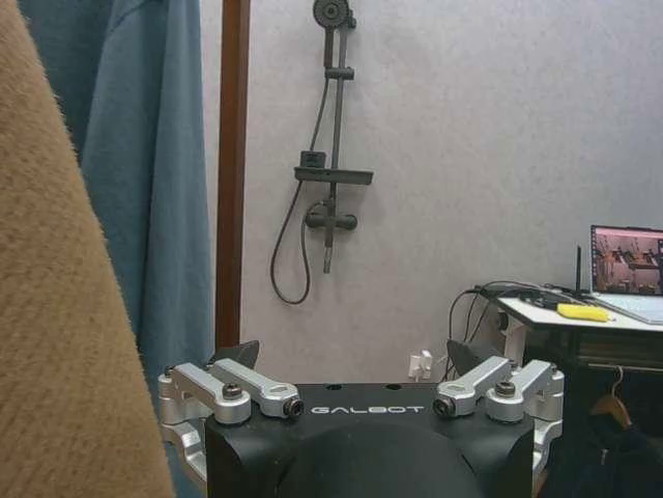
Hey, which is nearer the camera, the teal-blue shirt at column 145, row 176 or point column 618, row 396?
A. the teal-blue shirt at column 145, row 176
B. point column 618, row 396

A

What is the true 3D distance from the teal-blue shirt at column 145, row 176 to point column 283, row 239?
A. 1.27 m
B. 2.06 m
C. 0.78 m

A

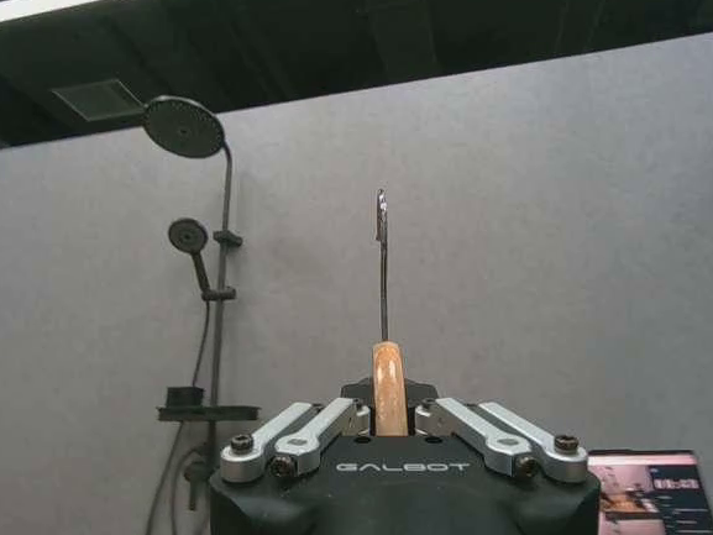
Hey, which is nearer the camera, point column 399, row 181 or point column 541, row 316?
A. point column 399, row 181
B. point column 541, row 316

B

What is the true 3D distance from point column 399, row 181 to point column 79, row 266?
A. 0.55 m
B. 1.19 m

B

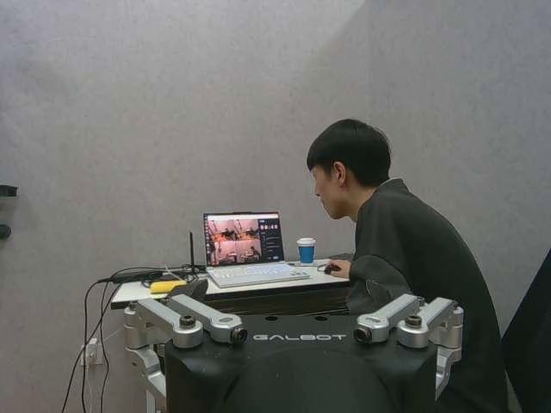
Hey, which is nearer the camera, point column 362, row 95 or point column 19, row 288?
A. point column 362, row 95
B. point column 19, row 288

B

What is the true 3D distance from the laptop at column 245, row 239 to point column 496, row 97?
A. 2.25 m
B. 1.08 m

B

